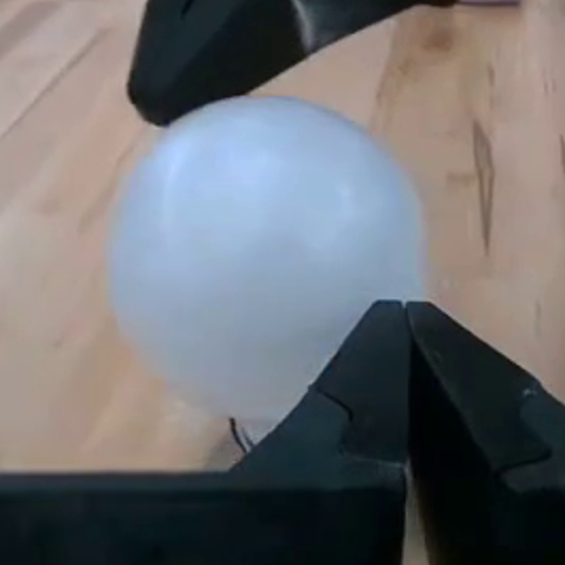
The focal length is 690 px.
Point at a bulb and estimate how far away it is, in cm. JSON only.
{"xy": [266, 238], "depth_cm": 11.3}
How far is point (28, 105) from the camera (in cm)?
43.1
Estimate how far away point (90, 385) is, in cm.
26.8
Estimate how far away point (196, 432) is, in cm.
24.8
